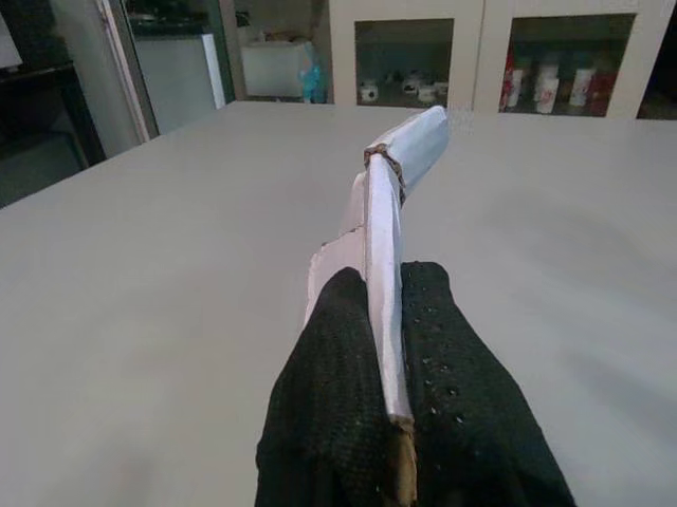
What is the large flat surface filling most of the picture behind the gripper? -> A pale tabletop
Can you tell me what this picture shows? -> Two dark gripper fingers hold a folded white piece that looks like cardboard over a pale table, with cabinets in the background.
is the point at (387, 228) further away than 20 cm from cam
Reply YES or NO. -> NO
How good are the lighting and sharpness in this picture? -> The lighting is dim and the image looks a bit soft and grainy.
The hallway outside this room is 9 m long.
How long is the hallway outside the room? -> 9 m
